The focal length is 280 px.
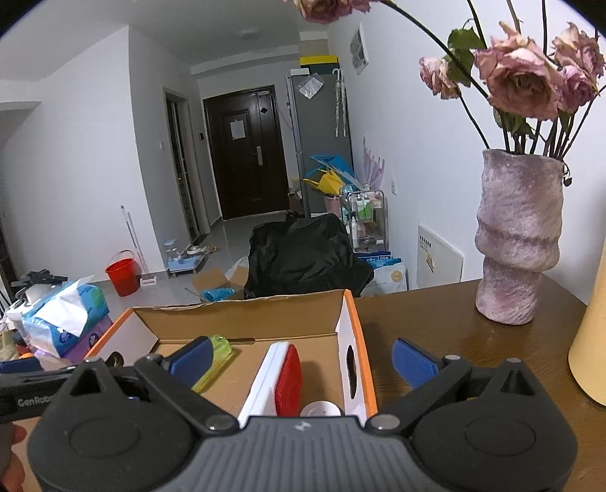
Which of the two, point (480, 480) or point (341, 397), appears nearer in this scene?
point (480, 480)

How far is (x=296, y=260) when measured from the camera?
1.415m

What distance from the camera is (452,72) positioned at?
20.0 cm

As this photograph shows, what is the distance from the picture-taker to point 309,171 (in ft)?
8.797

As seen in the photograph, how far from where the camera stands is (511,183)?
25.9 centimetres

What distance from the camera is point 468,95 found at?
649mm

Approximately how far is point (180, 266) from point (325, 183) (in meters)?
1.603

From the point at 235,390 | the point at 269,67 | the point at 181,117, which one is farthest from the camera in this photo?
the point at 269,67

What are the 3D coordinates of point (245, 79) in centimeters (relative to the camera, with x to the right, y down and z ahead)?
(-93.1, -307.7, 362.8)

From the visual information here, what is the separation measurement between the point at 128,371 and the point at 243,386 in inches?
10.24

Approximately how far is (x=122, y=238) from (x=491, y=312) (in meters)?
2.952

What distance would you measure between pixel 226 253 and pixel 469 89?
9.353 feet

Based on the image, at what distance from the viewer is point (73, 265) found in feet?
7.975

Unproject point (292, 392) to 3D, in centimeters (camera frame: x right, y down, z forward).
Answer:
(-1.1, 11.2, 25.0)

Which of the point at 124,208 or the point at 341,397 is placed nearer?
the point at 341,397

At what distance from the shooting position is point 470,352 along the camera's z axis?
1.004ft

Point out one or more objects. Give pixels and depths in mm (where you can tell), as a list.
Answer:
- green spray bottle (217, 360)
- white round lid (322, 409): 261 mm

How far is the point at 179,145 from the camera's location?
3181 mm
